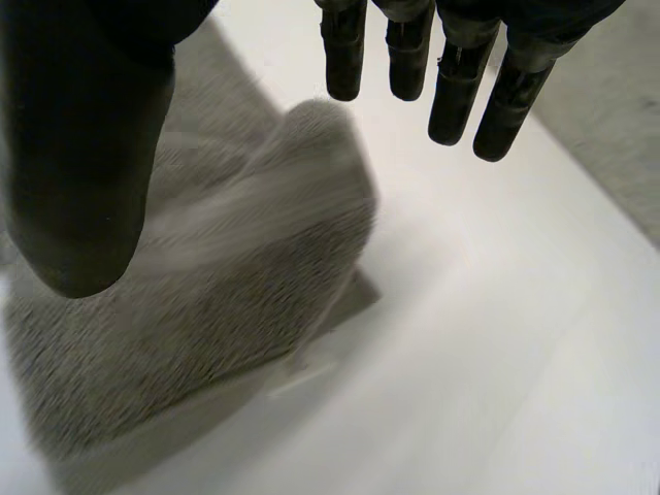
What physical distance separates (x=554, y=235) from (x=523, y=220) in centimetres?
4.7

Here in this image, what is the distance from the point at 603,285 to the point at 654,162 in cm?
20.1

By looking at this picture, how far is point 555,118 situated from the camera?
0.58 meters

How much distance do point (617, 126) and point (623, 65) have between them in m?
0.08

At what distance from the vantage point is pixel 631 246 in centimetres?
53.1

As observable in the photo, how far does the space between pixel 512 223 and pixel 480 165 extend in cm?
8.0

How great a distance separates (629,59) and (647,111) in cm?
7.0

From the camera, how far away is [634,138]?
532 mm

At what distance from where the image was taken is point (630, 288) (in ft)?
1.57

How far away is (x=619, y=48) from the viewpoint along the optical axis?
0.51 m

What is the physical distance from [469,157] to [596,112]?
221mm

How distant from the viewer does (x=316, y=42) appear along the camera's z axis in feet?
1.51

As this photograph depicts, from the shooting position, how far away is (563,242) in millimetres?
479

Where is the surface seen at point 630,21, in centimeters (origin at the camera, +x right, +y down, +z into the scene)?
(37.2, -27.2, 49.2)

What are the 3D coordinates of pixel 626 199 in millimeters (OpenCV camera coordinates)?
(420, -62, 563)

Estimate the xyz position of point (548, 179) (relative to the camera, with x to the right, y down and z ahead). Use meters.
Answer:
(0.292, -0.084, 0.531)

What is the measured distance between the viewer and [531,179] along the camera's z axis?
51.5 centimetres

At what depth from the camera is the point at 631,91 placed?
516mm
